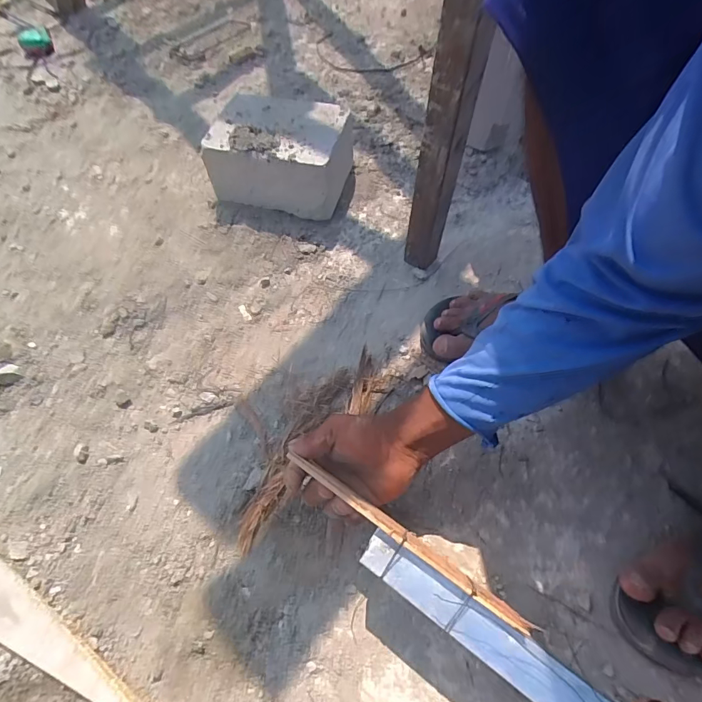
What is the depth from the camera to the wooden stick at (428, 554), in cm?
34.9
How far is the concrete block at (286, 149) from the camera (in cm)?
67.6
